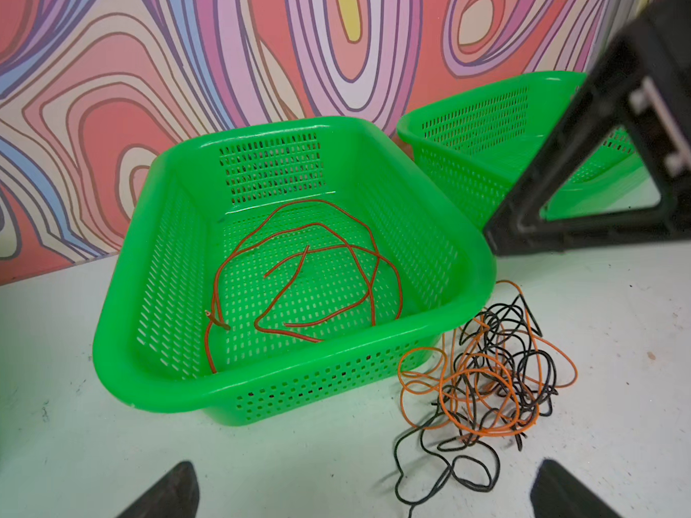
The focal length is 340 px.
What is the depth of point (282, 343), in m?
0.318
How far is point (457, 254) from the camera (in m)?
0.269
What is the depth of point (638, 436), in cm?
24.8
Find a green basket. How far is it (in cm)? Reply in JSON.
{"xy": [224, 179], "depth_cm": 45.4}
